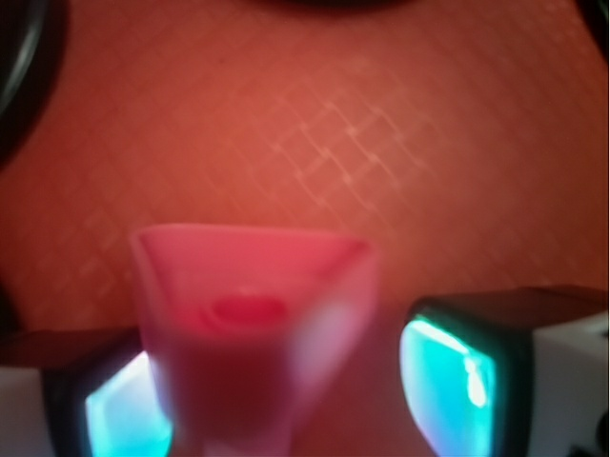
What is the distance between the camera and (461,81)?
0.282 ft

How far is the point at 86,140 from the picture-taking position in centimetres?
8.5

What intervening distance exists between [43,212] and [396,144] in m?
0.101

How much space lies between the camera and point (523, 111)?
3.37 inches

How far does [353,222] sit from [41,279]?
0.289 feet

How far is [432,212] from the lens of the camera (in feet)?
0.276

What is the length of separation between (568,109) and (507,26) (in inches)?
1.23

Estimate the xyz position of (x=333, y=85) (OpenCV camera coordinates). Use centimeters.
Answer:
(1.2, -4.1, 8.6)

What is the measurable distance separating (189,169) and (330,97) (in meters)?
0.043

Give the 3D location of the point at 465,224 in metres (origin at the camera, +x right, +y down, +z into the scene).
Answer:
(0.048, -0.002, 0.084)

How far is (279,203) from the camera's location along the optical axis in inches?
3.31

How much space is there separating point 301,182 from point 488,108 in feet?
0.189

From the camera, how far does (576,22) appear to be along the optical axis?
0.087m

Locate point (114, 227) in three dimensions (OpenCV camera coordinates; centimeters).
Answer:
(-4.8, -0.2, 8.4)

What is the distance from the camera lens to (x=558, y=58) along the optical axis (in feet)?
0.284

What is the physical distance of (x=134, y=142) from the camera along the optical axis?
0.280ft

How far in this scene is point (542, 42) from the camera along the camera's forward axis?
8.7 cm
